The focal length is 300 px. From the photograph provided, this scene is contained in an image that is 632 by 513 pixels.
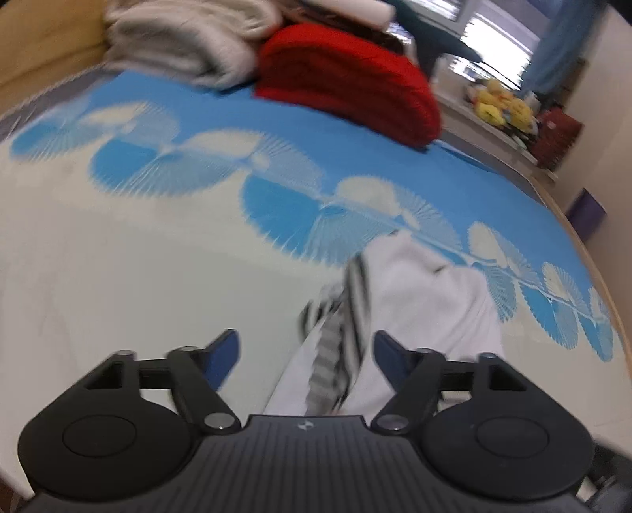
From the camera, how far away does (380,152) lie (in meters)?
0.717

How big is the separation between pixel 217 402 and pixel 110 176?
46.8 cm

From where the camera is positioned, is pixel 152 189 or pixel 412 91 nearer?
pixel 152 189

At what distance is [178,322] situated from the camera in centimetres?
28.1

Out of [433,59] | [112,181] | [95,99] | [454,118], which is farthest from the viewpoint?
[454,118]

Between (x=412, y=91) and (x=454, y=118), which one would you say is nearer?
(x=412, y=91)

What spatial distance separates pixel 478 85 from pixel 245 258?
179.5 centimetres

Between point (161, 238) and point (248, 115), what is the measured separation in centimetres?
45.3

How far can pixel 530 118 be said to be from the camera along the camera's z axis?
3.591ft

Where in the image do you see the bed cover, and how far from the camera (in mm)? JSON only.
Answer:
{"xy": [119, 257], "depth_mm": 304}

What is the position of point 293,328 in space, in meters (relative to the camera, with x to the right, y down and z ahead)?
(-0.016, 0.070, 0.319)

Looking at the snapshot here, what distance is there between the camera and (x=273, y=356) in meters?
0.290

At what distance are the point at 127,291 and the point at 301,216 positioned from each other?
0.892 ft

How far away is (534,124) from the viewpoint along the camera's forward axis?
114.0cm

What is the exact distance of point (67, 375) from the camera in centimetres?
19.8

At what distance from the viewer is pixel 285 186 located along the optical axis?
19.25 inches

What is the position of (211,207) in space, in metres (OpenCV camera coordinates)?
(-0.140, -0.082, 0.402)

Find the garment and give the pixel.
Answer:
(399, 316)

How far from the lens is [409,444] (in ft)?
0.172
